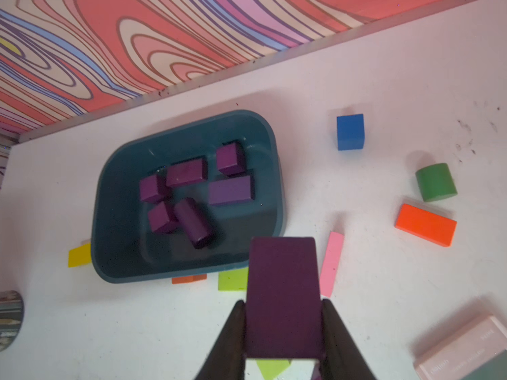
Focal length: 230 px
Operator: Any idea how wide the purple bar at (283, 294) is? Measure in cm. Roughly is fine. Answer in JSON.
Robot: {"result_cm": 3}
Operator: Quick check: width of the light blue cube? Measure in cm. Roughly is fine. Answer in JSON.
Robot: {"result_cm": 3}
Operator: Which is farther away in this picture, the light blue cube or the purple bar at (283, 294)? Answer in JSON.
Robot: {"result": "light blue cube"}
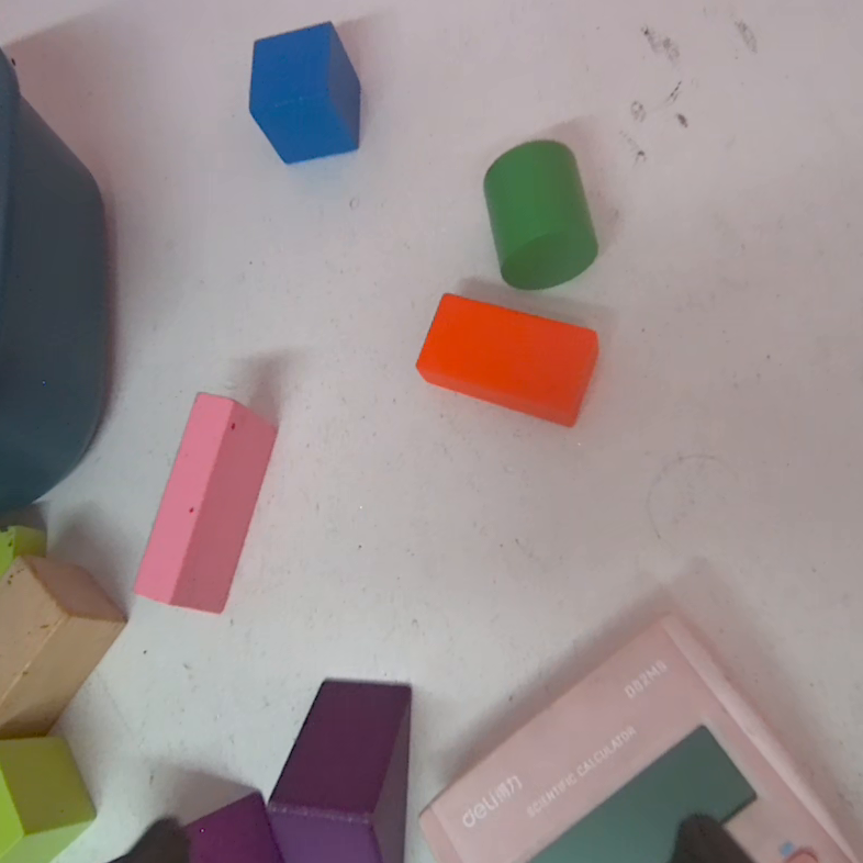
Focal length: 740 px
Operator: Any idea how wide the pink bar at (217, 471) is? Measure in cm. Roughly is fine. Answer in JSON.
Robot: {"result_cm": 3}
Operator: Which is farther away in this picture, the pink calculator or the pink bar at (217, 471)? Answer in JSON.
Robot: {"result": "pink bar"}
